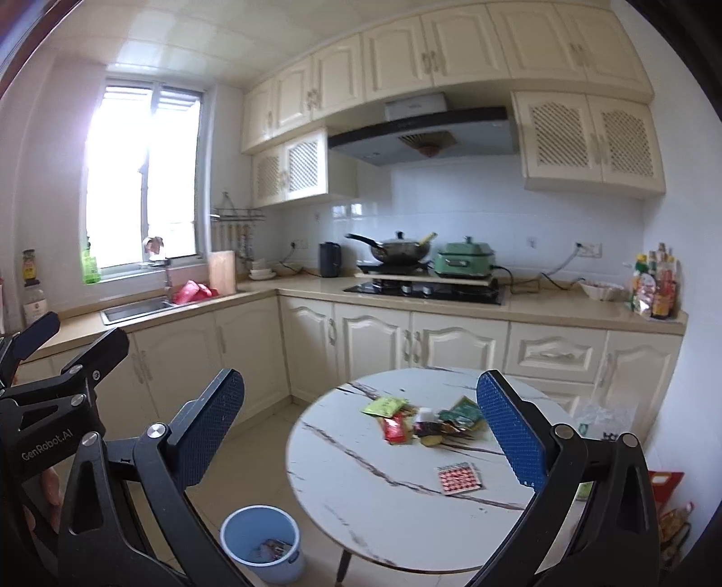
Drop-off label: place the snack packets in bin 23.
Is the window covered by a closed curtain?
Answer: No, the window is uncovered and bright daylight comes through it.
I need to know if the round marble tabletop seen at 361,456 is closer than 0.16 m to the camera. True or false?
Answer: False
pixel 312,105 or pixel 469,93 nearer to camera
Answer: Pixel 469,93
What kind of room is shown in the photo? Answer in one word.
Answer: Kitchen
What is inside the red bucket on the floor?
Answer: The bucket on the floor is blue, not red, and it has some rubbish in it.
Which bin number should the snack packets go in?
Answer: Bin 23
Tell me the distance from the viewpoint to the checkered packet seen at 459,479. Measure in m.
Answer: Around 0.328 m
